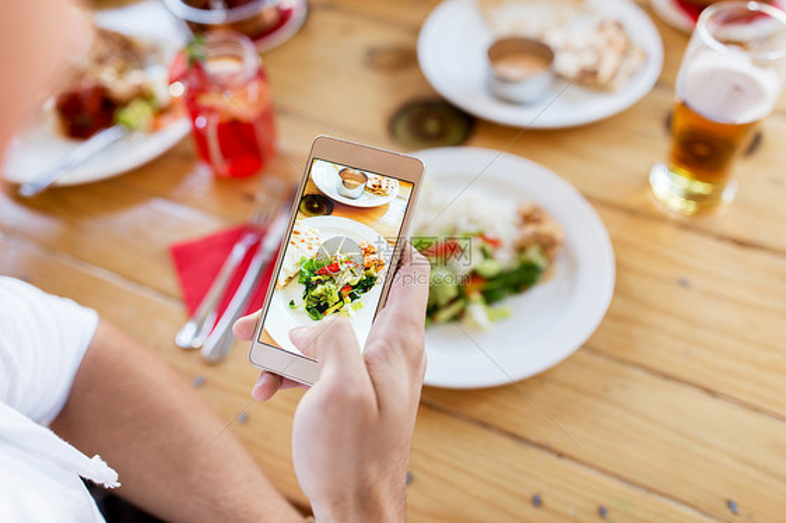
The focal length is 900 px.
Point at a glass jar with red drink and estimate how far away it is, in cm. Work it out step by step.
Pixel: (227, 102)
Edges: (209, 32), (246, 175)
Size in pixels = √((246 - 209)² + (175 - 32)²) = 148 px
Real size ≈ 14.1 cm
Depth = focal length · real size / size in pixels = 900 · 14.1 / 148 = 85.7 cm
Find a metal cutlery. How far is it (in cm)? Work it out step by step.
Pixel: (245, 291)
Edges: (209, 361), (287, 206)
Size in pixels = √((287 - 209)² + (361 - 206)²) = 174 px
Real size ≈ 14.9 cm
Depth = focal length · real size / size in pixels = 900 · 14.9 / 174 = 77.1 cm
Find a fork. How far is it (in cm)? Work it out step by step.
Pixel: (230, 266)
Edges: (185, 348), (280, 181)
Size in pixels = √((280 - 185)² + (348 - 181)²) = 192 px
Real size ≈ 17.0 cm
Depth = focal length · real size / size in pixels = 900 · 17.0 / 192 = 79.7 cm
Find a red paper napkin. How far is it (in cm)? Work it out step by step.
Pixel: (209, 264)
Edges: (172, 259), (270, 278)
Size in pixels = √((270 - 172)² + (278 - 259)²) = 100 px
Real size ≈ 9.2 cm
Depth = focal length · real size / size in pixels = 900 · 9.2 / 100 = 82.8 cm
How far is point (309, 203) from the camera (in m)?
0.637
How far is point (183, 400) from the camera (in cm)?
71.6
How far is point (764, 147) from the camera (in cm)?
87.4
